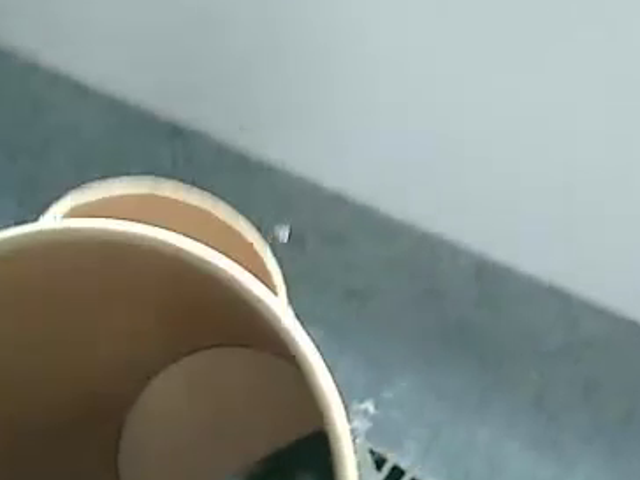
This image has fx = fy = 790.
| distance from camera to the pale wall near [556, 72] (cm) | 39 |
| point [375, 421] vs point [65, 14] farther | point [65, 14] |
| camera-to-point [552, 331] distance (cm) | 47 |
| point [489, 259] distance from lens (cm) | 49 |
